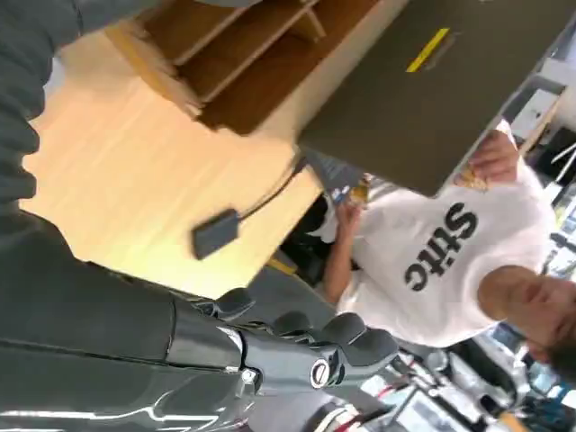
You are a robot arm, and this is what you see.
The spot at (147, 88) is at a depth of 36.1cm.
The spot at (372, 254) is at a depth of 97.7cm.
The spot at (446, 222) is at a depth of 87.3cm.
